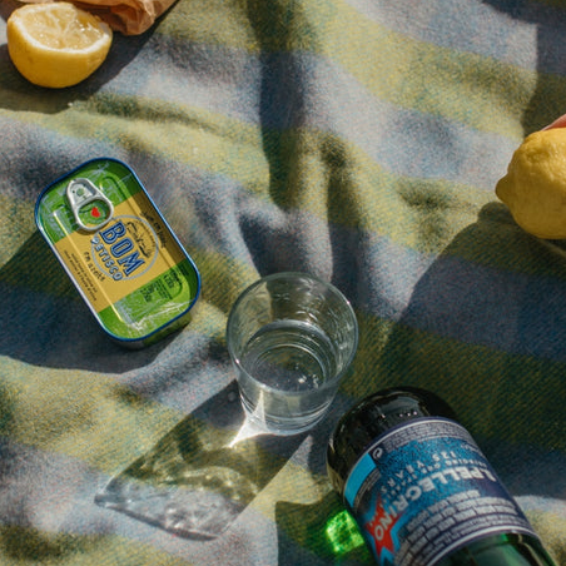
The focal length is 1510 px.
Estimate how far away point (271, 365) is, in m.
0.839
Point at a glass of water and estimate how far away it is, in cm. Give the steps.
Location: (291, 349)
Edges: (279, 432), (299, 273)
Size in the image = √((299 − 279)² + (432 − 273)²) = 160 px
True size ≈ 8.9 cm
Depth = focal length × true size ÷ size in the image = 1510 × 8.9 ÷ 160 = 84.0 cm
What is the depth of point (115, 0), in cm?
90.0
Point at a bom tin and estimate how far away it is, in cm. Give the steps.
Location: (118, 252)
Edges: (69, 172), (169, 334)
Size in the image = √((169 − 69)² + (334 − 172)²) = 190 px
True size ≈ 10.7 cm
Depth = focal length × true size ÷ size in the image = 1510 × 10.7 ÷ 190 = 85.0 cm
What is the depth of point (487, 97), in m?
0.900
